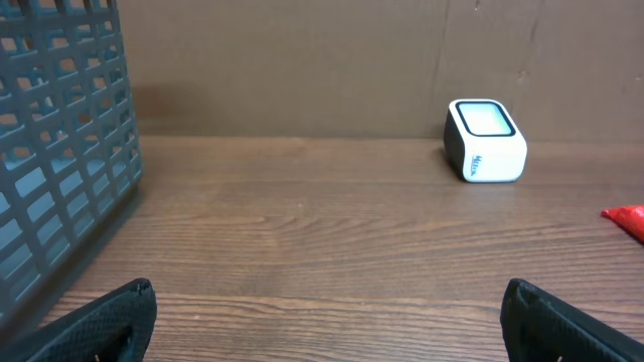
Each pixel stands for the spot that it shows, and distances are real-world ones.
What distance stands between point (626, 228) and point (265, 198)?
0.441m

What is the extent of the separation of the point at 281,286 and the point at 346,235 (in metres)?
0.101

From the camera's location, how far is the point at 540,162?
0.536 m

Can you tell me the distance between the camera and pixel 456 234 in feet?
1.239

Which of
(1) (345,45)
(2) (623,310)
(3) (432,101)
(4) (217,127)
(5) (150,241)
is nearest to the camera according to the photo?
(2) (623,310)

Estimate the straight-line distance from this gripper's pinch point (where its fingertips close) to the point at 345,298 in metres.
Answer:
0.219

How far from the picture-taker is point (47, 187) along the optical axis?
10.14 inches

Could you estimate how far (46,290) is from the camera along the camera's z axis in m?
0.279

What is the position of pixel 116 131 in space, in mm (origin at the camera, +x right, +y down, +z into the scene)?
(-224, -55, 350)

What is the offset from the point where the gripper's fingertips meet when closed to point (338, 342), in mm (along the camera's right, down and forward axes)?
(13, 95, 167)

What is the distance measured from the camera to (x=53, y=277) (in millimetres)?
284

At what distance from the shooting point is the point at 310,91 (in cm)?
59.1

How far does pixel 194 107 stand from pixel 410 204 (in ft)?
1.449

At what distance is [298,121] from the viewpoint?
62.0cm

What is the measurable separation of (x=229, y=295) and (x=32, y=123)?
20.5 cm

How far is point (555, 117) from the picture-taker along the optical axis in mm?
584

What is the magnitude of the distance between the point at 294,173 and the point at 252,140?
15.4 centimetres

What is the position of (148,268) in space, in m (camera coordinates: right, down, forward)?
(-0.177, 0.088, 0.329)

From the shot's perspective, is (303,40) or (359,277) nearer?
(359,277)

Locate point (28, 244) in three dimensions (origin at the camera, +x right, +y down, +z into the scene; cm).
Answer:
(-22.4, 4.8, 24.6)

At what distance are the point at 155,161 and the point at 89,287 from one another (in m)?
0.269

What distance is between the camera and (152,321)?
0.097 metres

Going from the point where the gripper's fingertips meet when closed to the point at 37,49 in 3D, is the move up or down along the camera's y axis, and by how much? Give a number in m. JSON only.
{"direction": "up", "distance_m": 0.132}

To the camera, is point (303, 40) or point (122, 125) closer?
point (122, 125)

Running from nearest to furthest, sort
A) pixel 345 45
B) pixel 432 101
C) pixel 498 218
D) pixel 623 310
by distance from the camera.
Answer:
pixel 623 310 < pixel 498 218 < pixel 345 45 < pixel 432 101

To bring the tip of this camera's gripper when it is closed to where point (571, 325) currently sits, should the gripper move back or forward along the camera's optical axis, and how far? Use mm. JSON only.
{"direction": "back", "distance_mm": 29}

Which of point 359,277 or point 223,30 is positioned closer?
point 359,277
